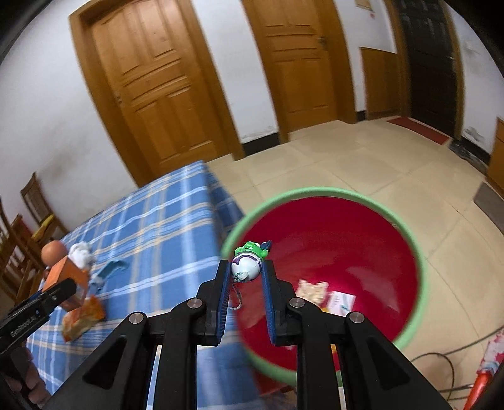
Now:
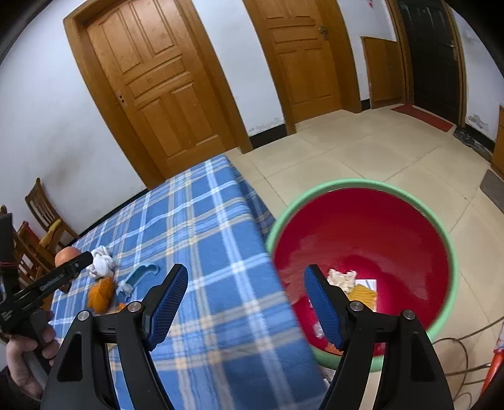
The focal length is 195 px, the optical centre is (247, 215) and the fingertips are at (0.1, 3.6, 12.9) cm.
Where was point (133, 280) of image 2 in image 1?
[104, 274]
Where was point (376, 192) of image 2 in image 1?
[345, 201]
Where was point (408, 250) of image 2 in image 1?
[380, 263]
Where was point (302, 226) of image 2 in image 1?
[268, 233]
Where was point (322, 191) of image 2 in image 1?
[288, 198]
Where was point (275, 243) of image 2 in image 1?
[233, 248]
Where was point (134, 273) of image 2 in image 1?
[105, 267]
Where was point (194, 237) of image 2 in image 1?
[160, 237]
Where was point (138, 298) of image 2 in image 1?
[108, 290]
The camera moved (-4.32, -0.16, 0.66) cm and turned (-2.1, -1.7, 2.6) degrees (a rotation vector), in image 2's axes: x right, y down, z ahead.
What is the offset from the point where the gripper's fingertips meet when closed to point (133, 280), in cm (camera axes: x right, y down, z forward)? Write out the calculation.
In image 1: (104, 274)
Lens distortion: too large to triangulate
Depth ≈ 22.2 cm
Right of the camera ≈ -15.6 cm
Down from the camera ≈ 8.8 cm
Offset = (right, down, depth) − fingertips = (-15.6, 8.8, 22.2) − (0.1, 3.6, 12.9) = (-15.7, 5.2, 9.3) cm
Would closing now pinch that exact spot? no
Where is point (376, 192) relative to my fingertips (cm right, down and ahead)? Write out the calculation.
In image 1: (345, 201)
Lens distortion: too large to triangulate
Depth ≈ 23.6 cm
Right of the camera ≈ 18.7 cm
Down from the camera ≈ -3.4 cm
Offset = (right, down, depth) − fingertips = (18.7, -3.4, 23.6) − (0.1, 3.6, 12.9) = (18.6, -7.0, 10.7) cm
Would closing now pinch that exact spot? no
